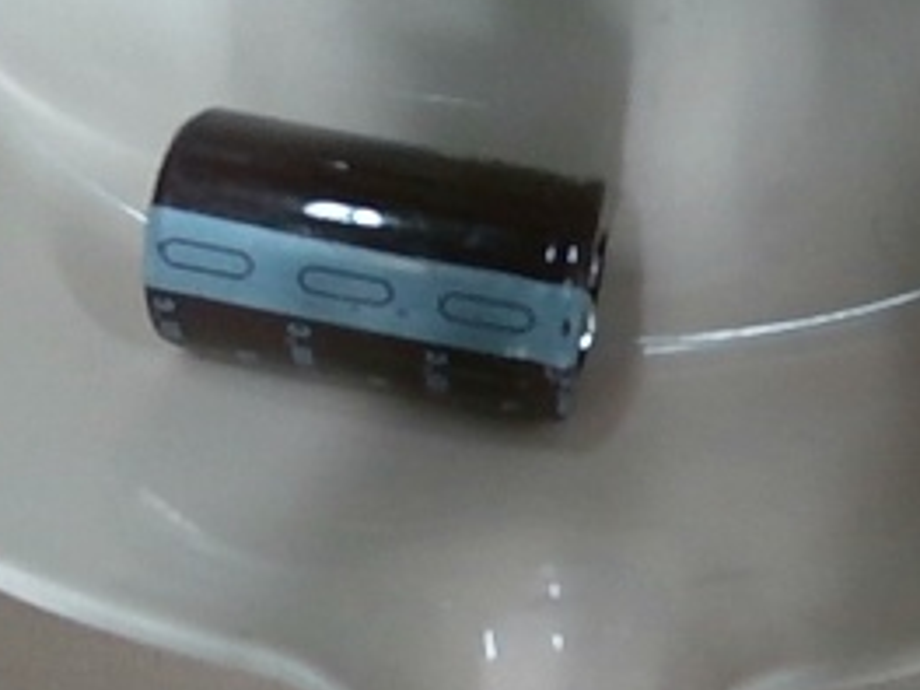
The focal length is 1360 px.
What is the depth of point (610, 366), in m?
0.18
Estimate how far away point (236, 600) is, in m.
0.14
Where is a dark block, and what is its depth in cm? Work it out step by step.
Location: (379, 264)
Endpoints: (144, 215), (597, 306)
Apparent size = sqrt((597 - 144)^2 + (306 - 215)^2) = 462 px
True size ≈ 5.3 cm
Distance = focal length * true size / apparent size = 1360 * 5.3 / 462 = 15.6 cm
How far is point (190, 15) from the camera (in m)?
0.17
